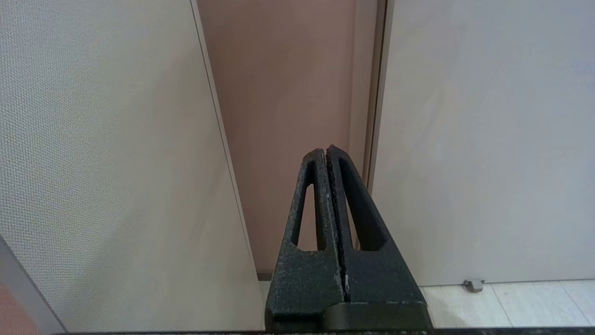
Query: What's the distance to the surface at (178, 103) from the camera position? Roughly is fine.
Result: about 375 millimetres
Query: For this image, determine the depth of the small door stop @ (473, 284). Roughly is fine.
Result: about 818 millimetres
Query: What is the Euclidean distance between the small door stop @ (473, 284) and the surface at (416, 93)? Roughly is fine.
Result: about 602 millimetres
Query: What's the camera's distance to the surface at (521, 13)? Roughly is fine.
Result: about 449 millimetres
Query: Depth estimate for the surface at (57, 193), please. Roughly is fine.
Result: about 191 millimetres
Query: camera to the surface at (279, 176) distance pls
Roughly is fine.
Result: about 717 millimetres
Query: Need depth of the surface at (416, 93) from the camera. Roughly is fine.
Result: about 520 millimetres
